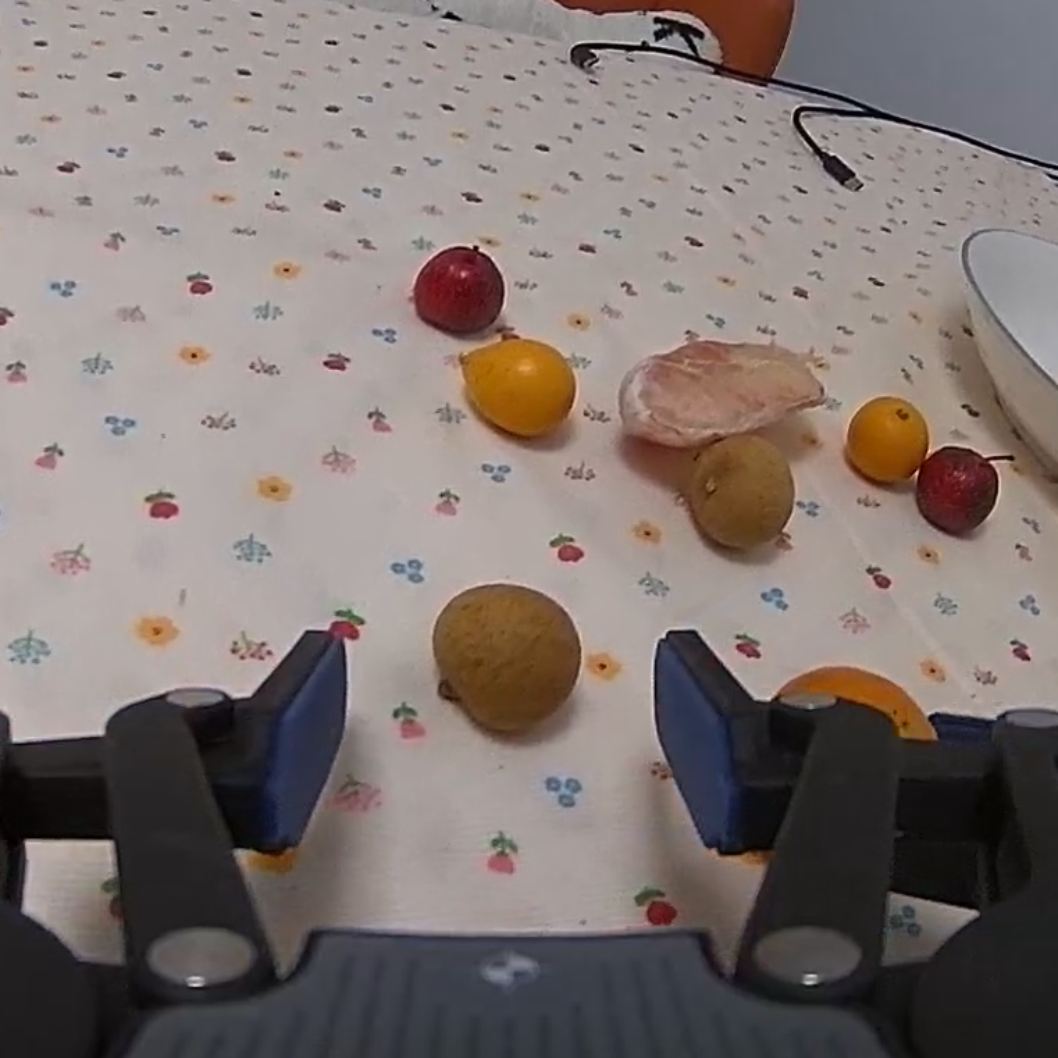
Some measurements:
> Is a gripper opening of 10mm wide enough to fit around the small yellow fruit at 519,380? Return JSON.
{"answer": false}
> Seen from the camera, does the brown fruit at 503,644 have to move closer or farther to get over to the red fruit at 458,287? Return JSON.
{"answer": "farther"}
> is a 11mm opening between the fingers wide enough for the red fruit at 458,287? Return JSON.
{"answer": false}
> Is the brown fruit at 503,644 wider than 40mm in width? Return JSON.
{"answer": false}
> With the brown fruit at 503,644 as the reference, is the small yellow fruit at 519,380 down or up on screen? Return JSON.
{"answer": "up"}
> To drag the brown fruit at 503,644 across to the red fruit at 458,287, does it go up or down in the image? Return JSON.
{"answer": "up"}
